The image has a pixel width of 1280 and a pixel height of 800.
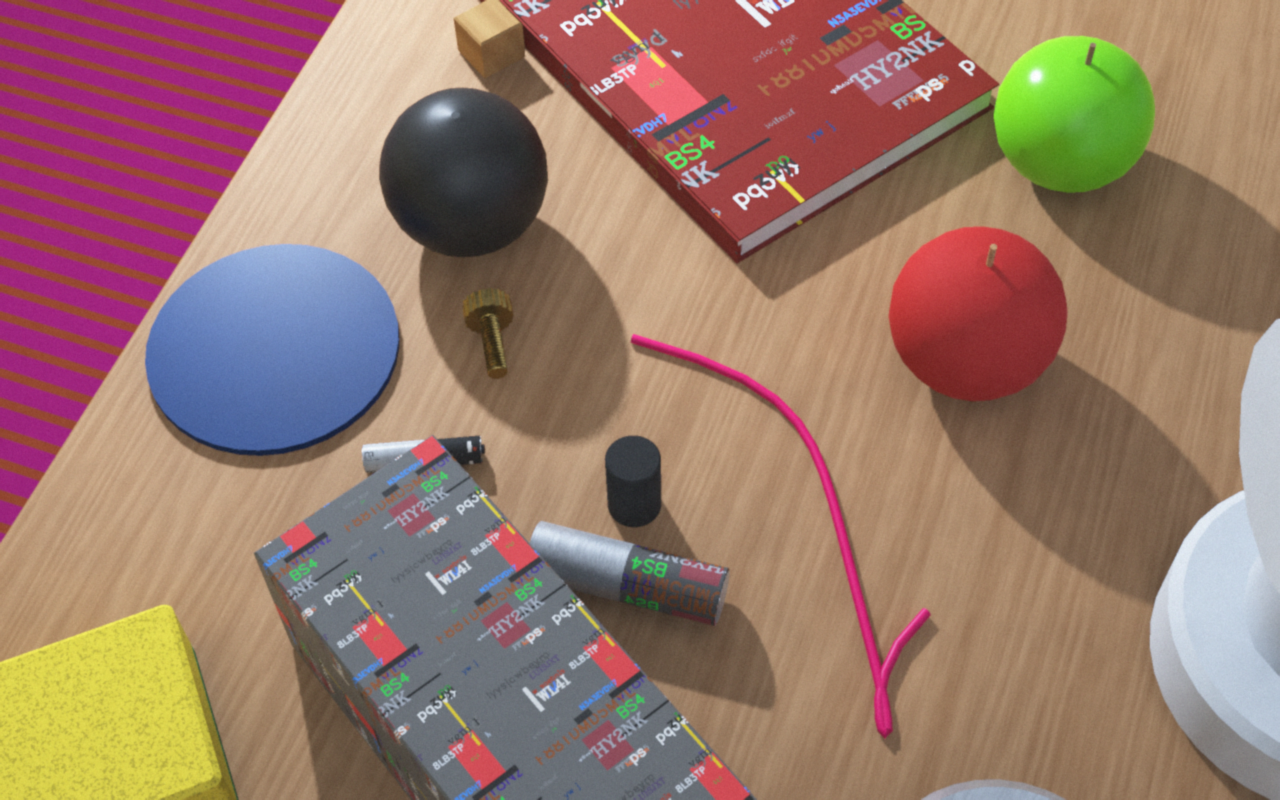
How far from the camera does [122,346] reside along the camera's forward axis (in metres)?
1.44

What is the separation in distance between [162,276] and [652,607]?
971 millimetres

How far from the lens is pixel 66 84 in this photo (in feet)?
5.27

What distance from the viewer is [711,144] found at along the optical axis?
2.393 feet

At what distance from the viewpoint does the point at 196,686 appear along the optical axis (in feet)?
1.91

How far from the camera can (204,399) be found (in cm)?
67.7

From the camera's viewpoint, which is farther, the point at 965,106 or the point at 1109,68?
the point at 965,106

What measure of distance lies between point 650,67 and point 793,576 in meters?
0.24

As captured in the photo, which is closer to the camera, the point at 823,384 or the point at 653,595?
the point at 653,595

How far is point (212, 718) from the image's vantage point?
0.60m

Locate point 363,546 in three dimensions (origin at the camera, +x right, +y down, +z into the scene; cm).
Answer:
(-8.9, 4.7, 56.5)

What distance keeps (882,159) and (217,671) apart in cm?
33.6

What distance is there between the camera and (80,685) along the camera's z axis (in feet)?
1.89

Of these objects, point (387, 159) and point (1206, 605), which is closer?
point (1206, 605)

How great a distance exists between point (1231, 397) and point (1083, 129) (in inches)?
4.65

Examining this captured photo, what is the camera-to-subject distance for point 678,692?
61.1cm

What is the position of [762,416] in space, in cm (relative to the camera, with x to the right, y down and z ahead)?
(4.7, 0.6, 67.3)
